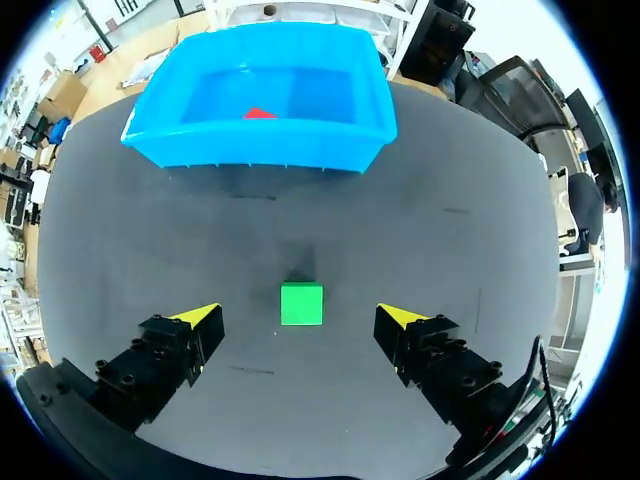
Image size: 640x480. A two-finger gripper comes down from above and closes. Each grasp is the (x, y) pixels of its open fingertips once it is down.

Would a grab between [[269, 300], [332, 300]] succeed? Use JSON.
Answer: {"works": true}

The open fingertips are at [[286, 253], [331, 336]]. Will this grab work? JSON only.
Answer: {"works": true}

